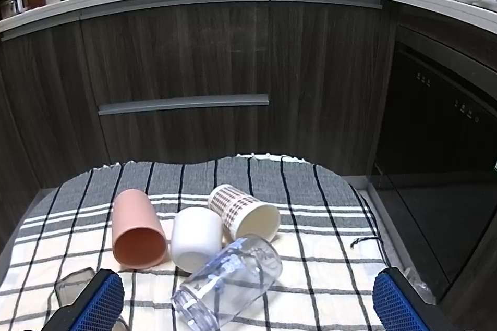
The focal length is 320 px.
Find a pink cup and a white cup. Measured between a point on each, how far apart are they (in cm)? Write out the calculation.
Pink cup: at (140, 243), depth ≈ 41.9 cm
White cup: at (197, 227), depth ≈ 39.2 cm
Gap across the image ≈ 9.1 cm
Depth gap = 41.9 - 39.2 = 2.7 cm
Total distance = √(gap across the image² + depth gap²) = √(9.1² + 2.7²) = 9.5 cm
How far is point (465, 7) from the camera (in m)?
0.479
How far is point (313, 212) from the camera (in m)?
0.498
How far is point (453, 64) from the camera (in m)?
0.603
